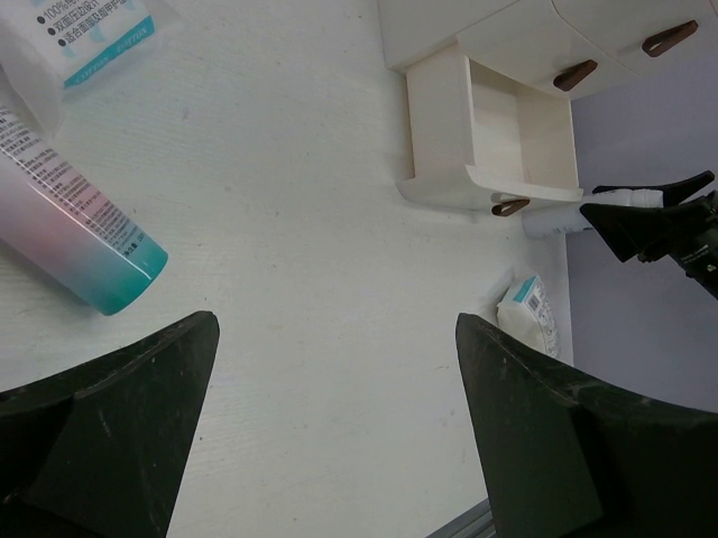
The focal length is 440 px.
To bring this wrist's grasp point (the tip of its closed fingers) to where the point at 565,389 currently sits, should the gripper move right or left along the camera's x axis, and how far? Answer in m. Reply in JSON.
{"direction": "right", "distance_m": 0.046}

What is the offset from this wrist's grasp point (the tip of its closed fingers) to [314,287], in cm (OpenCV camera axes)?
(-2.2, -0.6, 19.2)

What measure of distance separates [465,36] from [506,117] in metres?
0.235

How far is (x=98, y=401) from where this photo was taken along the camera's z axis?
0.083 metres

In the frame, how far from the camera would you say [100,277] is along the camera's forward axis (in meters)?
0.206

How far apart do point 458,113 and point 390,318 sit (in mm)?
189

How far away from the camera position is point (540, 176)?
0.567 metres

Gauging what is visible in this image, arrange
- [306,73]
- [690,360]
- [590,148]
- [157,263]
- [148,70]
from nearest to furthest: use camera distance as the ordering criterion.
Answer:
[157,263] → [148,70] → [306,73] → [690,360] → [590,148]

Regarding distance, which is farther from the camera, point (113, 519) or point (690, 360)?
point (690, 360)

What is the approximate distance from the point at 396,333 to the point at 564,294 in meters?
0.398

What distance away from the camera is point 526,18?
0.329m

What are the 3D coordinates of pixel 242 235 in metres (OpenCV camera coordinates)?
(-0.074, -0.026, 0.302)

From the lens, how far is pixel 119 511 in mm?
91

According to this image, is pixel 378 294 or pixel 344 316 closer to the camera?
pixel 344 316

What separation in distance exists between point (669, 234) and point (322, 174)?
15.12 inches

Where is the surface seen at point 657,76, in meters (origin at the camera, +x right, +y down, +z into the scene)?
(0.468, -0.300, 0.663)

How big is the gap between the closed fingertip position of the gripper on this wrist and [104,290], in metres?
0.127

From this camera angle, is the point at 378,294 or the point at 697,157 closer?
the point at 378,294

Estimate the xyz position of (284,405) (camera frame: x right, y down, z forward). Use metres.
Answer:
(-0.048, 0.095, 0.316)

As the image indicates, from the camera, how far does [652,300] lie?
66.0 cm

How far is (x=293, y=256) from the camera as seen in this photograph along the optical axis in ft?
1.081

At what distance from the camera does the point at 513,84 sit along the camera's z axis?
57.6cm

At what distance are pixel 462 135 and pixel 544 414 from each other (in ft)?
1.102

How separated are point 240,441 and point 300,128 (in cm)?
23.2

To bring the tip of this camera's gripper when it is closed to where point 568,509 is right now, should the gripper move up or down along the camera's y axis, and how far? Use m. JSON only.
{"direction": "down", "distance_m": 0.023}

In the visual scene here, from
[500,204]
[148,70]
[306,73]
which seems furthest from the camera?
[500,204]

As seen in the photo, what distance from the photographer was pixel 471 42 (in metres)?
0.361
